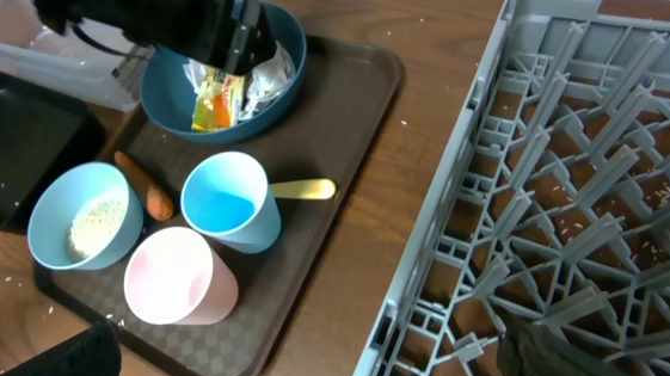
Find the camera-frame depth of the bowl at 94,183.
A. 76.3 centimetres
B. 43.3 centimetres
B
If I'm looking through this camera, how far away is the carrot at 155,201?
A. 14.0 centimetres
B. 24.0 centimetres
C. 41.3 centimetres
C
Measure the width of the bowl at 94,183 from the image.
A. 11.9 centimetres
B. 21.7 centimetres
A
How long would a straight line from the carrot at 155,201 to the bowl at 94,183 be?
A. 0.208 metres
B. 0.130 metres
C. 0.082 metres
C
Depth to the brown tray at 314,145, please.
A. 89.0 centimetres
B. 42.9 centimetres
B
